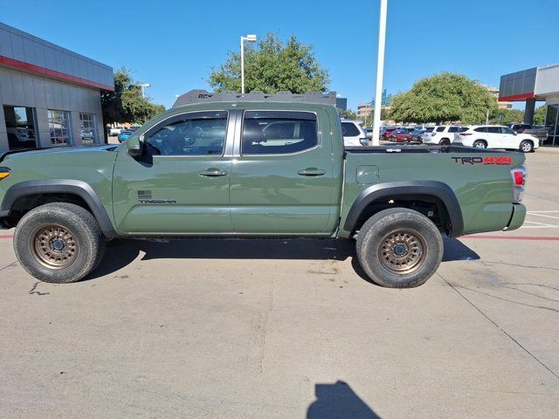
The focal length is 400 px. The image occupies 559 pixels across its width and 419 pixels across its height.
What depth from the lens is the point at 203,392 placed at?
2.64m

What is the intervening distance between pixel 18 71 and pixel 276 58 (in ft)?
45.7

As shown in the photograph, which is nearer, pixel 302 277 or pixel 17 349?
pixel 17 349

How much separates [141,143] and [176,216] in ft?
2.68

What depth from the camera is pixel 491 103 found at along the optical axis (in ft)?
150

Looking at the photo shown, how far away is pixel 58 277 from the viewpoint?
4.31 metres

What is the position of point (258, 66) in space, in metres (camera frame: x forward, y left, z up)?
(25.34, 1.31, 9.11)

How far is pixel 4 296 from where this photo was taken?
405 cm

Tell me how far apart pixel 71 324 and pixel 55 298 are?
693 millimetres

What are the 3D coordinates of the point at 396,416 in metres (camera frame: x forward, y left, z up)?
(2.42, -0.71, -1.26)

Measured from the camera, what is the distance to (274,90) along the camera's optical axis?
25.2 meters

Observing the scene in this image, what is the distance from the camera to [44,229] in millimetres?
4285

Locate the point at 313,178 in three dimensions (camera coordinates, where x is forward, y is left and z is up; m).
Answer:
(4.07, -0.34, 0.32)

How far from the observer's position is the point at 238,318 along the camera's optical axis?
3641mm

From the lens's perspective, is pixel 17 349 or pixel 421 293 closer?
pixel 17 349

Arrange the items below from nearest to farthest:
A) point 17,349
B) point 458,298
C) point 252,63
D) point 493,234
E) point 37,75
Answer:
point 17,349 < point 458,298 < point 493,234 < point 37,75 < point 252,63

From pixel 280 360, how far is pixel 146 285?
203 centimetres

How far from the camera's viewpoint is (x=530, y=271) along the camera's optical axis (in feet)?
15.9

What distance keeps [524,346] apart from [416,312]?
2.91ft

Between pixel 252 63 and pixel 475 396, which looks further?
pixel 252 63

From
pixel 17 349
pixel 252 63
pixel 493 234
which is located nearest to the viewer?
pixel 17 349

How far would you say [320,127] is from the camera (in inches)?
166

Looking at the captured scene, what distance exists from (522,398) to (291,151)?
2.83 m
